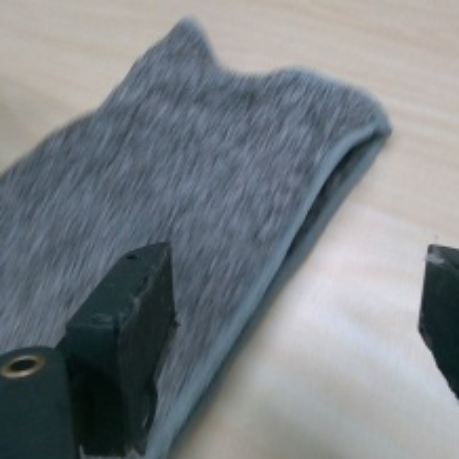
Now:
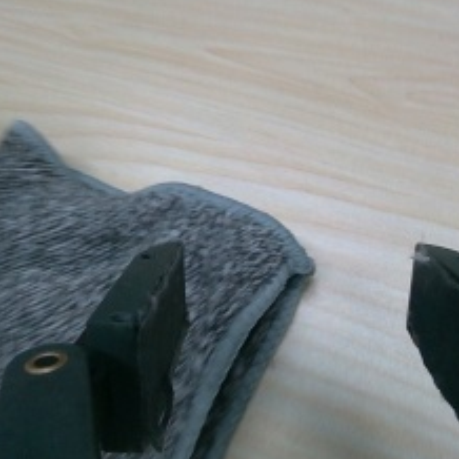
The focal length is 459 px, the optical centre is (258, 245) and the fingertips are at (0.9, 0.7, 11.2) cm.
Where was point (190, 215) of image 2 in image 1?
[307, 87]
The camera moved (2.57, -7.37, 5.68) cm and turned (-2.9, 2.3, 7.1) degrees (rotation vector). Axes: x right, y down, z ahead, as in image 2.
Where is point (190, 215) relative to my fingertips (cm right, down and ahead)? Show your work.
In image 1: (307, 87)
Lens distortion: small
Without the rotation = (307, 87) rotated by (2.9, -2.3, -7.1) degrees = (268, 57)
Disparity in y = 57 - 215 = -158 px
Pixels from centre = 57 - 245 = -188 px
Depth = (focal length * move down - pixels from centre * move ahead) / disparity = (459 * (-7.37) - (-188) * 5.68) / (-158) = (-3382.83 - (-1067.84)) / (-158) = -2314.99 / (-158) = 14.7 cm
Right of the camera = (x - centre x) * depth / focal length = (190 - 258) * 14.7 / 459 = -2.2 cm
Down from the camera = (y - centre y) * depth / focal length = (215 - 245) * 14.7 / 459 = -1.0 cm
Offset = (right, down, depth) - fingertips = (-2.2, -1.0, 14.7) - (0.9, 0.7, 11.2) = (-3.1, -1.7, 3.5) cm
Would closing now pinch that exact spot? no
